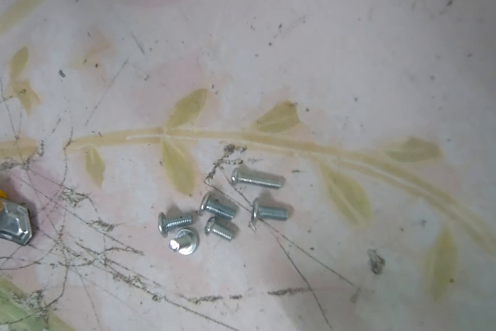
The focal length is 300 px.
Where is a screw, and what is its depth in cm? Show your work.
Position in the image: (244, 177)
Edges: (231, 175), (282, 180)
Size in the image = sqrt((282 - 231)^2 + (180 - 175)^2) = 51 px
Physical size: about 2.3 cm
Distance from the camera = focal length * physical size / size in the image = 300 * 2.3 / 51 = 13.5 cm
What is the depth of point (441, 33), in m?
0.121
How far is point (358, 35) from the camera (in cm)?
12.9
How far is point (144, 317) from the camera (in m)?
0.152
